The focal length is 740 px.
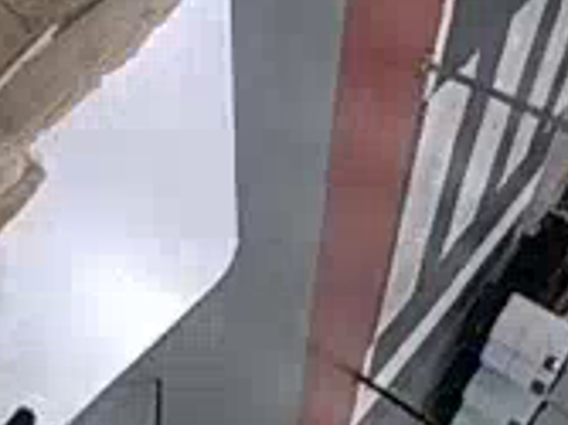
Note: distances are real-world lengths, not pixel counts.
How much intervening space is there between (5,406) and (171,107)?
275mm

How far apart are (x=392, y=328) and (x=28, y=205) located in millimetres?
5483

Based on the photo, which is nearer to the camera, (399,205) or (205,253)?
(205,253)

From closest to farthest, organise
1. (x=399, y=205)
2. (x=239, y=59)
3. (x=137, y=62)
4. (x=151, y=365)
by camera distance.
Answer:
(x=137, y=62), (x=239, y=59), (x=151, y=365), (x=399, y=205)

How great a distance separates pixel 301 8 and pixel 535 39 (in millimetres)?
3166

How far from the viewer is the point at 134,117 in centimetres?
53.4

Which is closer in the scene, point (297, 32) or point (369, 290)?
point (297, 32)

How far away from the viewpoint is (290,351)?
4044 millimetres

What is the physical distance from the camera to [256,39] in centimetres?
218.4

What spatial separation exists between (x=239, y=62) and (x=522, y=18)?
2.886 metres

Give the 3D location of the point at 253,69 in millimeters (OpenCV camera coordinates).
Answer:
(-100, -441, 2250)

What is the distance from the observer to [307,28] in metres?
2.410

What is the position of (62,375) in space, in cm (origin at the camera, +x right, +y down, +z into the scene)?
(-19.3, 14.1, 63.3)

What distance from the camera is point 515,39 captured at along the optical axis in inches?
182.05

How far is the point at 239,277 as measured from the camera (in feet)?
9.723

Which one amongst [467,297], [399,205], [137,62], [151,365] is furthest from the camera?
[467,297]

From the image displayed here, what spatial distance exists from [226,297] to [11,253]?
2477mm

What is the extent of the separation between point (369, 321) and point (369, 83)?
241.4 centimetres

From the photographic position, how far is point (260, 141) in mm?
2534

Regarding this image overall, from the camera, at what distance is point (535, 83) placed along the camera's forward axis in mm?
5608

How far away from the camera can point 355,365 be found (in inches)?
214.96

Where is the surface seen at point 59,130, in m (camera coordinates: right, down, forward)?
(-0.151, -0.055, 0.479)
